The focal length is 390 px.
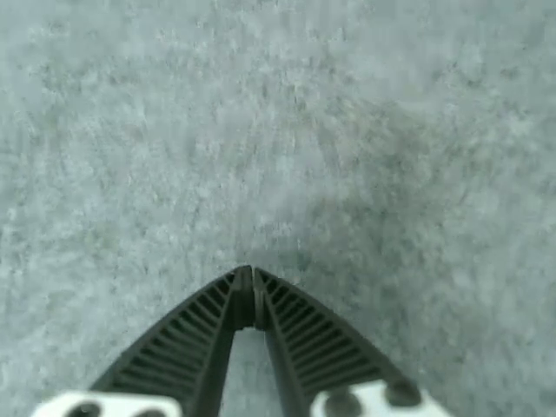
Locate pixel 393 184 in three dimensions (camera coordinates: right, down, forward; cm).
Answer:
(5.2, -1.1, 17.2)

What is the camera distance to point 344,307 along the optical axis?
155 mm

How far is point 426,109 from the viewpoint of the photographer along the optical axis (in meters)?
0.185

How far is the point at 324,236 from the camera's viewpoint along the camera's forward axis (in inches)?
6.47

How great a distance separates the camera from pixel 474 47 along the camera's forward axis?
0.646 ft

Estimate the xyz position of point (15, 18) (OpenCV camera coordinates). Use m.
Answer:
(-0.135, -0.098, 0.201)

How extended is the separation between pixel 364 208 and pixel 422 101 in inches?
2.45

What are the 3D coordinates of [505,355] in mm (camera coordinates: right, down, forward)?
(87, 56, 150)

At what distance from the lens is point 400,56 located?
0.639 ft

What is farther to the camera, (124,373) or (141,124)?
(141,124)

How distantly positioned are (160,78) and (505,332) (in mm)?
186

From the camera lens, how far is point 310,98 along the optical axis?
186mm

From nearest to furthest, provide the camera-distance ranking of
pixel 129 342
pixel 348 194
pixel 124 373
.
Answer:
1. pixel 124 373
2. pixel 129 342
3. pixel 348 194

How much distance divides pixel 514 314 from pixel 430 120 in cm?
9.0

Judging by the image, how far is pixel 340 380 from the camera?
8.1 centimetres

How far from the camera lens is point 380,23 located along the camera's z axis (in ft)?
0.660

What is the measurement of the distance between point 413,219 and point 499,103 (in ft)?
0.243

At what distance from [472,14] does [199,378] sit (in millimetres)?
217

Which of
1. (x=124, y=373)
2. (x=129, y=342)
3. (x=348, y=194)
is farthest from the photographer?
(x=348, y=194)

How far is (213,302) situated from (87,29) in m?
0.166

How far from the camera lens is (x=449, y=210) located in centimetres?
16.9

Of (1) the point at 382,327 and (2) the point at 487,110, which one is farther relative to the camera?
(2) the point at 487,110

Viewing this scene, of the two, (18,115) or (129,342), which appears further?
(18,115)
